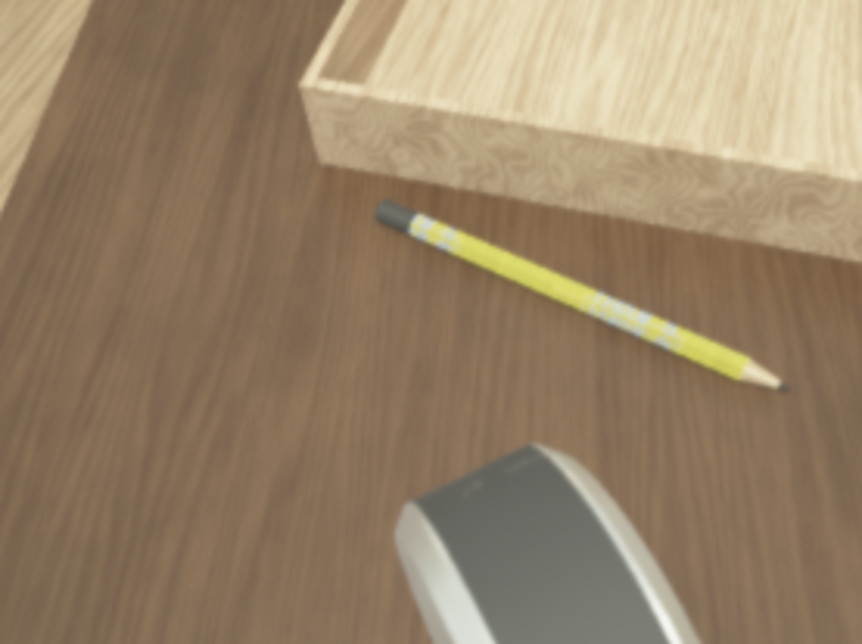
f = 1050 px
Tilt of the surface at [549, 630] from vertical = 85 degrees
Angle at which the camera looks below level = 56 degrees
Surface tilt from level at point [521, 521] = 23 degrees
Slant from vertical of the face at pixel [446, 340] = 90 degrees
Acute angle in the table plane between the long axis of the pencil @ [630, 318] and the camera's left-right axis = 32 degrees
